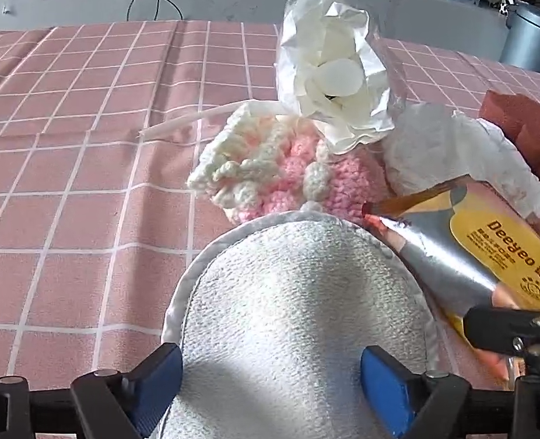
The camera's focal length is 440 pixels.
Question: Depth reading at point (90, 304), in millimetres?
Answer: 180 millimeters.

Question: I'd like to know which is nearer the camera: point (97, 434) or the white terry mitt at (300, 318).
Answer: Point (97, 434).

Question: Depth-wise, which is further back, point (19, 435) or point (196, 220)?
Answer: Point (196, 220).

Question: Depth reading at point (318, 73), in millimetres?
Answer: 192 millimeters.

